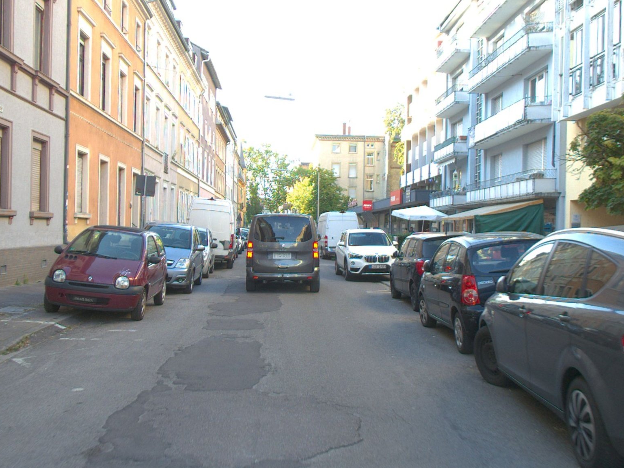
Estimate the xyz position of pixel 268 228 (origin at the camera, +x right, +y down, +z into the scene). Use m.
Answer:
(-1.04, -0.12, 15.74)

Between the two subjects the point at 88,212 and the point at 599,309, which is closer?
the point at 599,309

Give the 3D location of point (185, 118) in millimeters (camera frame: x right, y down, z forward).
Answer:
(-8068, -7001, 41446)

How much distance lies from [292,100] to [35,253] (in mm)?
16143

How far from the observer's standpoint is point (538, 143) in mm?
28265

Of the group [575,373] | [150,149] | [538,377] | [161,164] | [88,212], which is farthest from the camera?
[161,164]

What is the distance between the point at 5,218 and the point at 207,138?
1626 inches

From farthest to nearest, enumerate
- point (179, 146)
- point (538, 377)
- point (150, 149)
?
point (179, 146)
point (150, 149)
point (538, 377)

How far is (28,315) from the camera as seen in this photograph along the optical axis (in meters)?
10.5

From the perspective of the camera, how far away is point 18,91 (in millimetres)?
14764

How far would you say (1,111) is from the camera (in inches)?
543

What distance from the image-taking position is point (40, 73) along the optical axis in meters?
16.7

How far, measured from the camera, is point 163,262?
1264cm

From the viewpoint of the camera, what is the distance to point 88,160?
20.4m

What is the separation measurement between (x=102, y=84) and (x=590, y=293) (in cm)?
2049

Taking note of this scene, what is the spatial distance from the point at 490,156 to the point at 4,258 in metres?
25.9

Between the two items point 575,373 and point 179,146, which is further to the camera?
point 179,146

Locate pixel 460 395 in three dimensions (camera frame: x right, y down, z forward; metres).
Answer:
(1.45, 1.51, 6.48)

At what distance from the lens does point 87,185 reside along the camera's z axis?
66.6 feet

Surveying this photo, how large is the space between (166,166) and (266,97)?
8173 mm

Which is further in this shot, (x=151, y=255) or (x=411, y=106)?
(x=411, y=106)

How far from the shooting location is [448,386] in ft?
22.2

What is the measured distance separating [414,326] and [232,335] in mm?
3265
